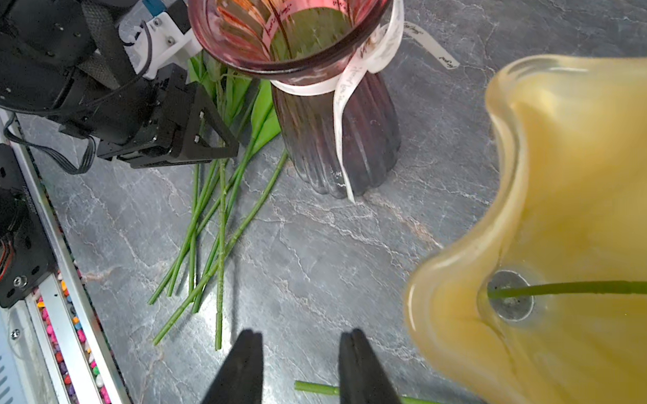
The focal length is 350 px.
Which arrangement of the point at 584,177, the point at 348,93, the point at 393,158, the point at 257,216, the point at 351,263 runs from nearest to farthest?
the point at 584,177 → the point at 348,93 → the point at 393,158 → the point at 351,263 → the point at 257,216

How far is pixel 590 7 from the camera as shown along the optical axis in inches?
13.35

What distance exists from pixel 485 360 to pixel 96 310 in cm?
39.2

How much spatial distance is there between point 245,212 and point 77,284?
0.207 meters

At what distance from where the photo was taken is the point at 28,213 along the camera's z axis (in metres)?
0.400

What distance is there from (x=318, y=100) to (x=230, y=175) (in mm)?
203

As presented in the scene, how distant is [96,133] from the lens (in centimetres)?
24.0

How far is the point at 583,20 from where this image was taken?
33.8 centimetres

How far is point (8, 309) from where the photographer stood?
1.262 feet

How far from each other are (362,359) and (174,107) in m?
0.241

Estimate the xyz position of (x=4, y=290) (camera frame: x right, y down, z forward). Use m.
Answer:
(-0.359, 0.091, 0.383)

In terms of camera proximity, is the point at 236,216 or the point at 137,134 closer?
the point at 137,134

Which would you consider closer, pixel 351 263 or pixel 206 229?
pixel 351 263

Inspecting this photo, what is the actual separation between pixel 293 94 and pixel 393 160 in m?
0.142

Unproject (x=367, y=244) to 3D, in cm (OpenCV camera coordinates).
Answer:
(3.9, 3.3, 33.1)

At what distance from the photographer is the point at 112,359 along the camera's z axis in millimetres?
360

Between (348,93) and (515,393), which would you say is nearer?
(515,393)

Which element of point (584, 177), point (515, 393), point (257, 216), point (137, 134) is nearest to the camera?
point (515, 393)

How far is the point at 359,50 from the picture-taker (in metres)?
0.143

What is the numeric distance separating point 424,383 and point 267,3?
28.4cm

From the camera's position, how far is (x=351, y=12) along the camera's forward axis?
18.0 cm

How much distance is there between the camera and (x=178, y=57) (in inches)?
11.90

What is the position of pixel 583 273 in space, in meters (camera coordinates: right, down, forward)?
(0.136, 0.033, 0.203)
